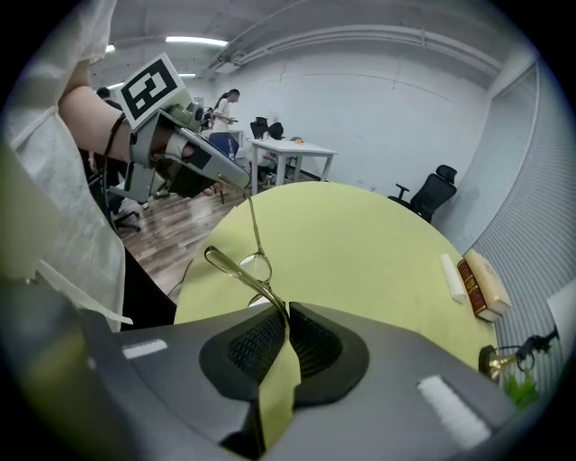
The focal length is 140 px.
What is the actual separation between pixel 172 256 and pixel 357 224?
4.759ft

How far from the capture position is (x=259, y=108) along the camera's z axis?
10.041ft

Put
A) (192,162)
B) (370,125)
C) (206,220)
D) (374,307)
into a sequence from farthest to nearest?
(370,125) → (206,220) → (374,307) → (192,162)

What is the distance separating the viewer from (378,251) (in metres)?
0.295

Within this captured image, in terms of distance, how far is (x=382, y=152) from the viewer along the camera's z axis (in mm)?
1754

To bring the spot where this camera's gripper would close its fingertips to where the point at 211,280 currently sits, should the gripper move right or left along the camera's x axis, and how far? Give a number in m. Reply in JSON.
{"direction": "left", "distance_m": 0.111}

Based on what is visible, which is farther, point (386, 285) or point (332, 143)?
point (332, 143)

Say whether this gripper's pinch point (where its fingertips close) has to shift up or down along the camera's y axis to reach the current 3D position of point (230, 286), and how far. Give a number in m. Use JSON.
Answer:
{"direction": "down", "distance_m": 0.029}

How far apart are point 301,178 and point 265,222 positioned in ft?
9.097

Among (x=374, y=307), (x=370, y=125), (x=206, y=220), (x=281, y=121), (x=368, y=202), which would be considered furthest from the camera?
(x=281, y=121)

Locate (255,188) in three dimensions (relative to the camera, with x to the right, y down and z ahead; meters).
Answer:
(-0.420, -0.570, 1.689)

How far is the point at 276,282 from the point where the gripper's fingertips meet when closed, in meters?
0.103

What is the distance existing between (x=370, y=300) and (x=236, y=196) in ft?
6.698

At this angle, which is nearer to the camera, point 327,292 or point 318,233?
point 327,292

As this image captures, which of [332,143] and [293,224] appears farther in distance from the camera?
[332,143]

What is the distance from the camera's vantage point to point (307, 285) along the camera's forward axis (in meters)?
0.208

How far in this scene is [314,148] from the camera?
1.422 metres

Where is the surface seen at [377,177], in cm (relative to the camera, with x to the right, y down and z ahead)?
(155.6, -94.5, 200.2)

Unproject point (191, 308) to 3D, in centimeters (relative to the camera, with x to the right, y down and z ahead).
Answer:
(-13.4, 10.6, 15.1)

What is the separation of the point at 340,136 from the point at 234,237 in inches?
110.58

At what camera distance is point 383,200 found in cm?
58.5

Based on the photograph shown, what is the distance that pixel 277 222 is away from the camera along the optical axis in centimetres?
31.8

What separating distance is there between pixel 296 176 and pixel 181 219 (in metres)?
1.758

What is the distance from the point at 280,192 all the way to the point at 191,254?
1.129 metres

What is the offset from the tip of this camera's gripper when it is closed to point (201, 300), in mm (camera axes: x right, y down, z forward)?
(-116, 44, 56)

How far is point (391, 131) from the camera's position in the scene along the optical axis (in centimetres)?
151.1

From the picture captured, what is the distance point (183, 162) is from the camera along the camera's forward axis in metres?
0.116
